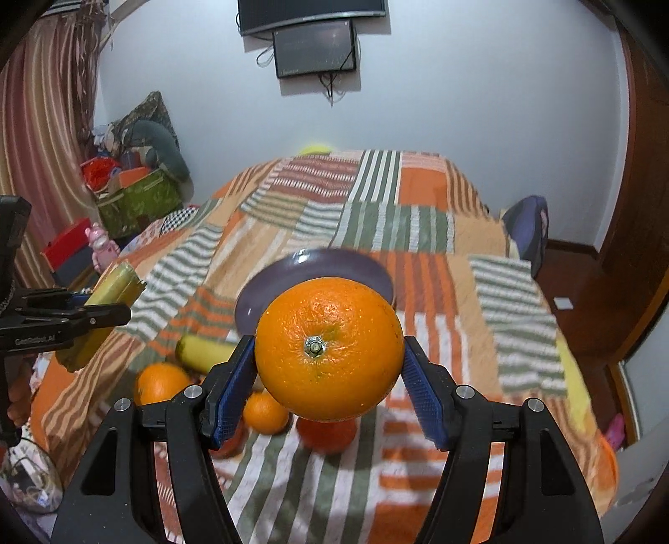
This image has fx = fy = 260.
### Can you tell how far point (489, 155) is from the camera? No need to be exact. Spell it out.
one thousand seventy-two millimetres

### the camera and point (337, 397) less than 52 millimetres apart?
no

### What's the camera's distance to point (322, 104)? No need to be exact. Spell it out.
one thousand ninety-six millimetres

### For my depth test, please say which of point (537, 383) and point (302, 306) is the farther object.
point (537, 383)

### camera to point (286, 104) distance pls
No need to be exact. Spell it out.
one thousand one hundred nineteen millimetres

### is the camera less than 890 millimetres away from point (325, 190)
yes

### distance point (325, 190) and point (489, 155)
No need to be exact. Spell it out.
one thousand one hundred eighteen millimetres

